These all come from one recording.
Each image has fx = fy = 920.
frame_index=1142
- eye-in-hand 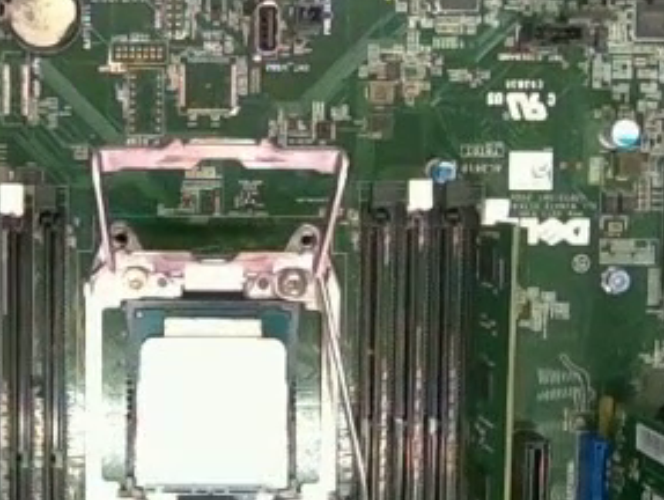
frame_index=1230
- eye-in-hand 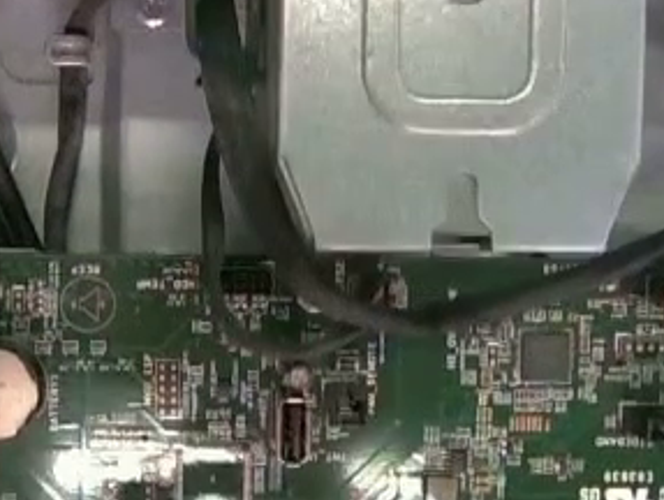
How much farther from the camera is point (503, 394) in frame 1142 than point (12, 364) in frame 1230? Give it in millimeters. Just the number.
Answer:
72
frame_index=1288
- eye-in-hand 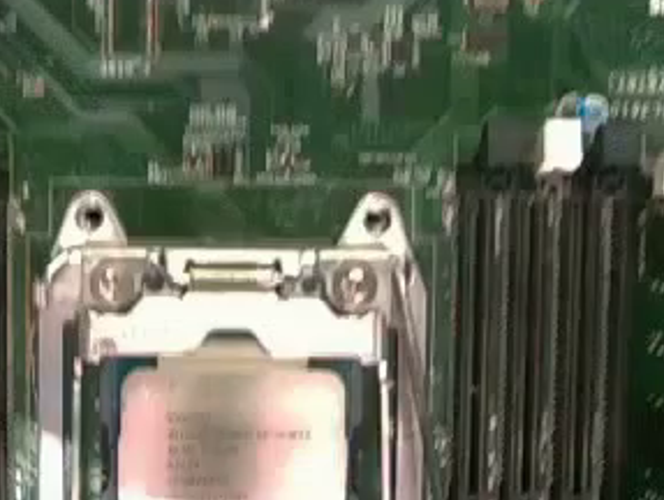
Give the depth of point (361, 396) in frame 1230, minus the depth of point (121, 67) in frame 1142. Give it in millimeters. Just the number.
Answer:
-53
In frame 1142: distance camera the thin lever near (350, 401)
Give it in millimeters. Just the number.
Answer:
272
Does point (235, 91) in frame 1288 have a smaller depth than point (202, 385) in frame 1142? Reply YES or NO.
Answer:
YES
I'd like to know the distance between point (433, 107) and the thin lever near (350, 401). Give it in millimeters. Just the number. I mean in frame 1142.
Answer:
90
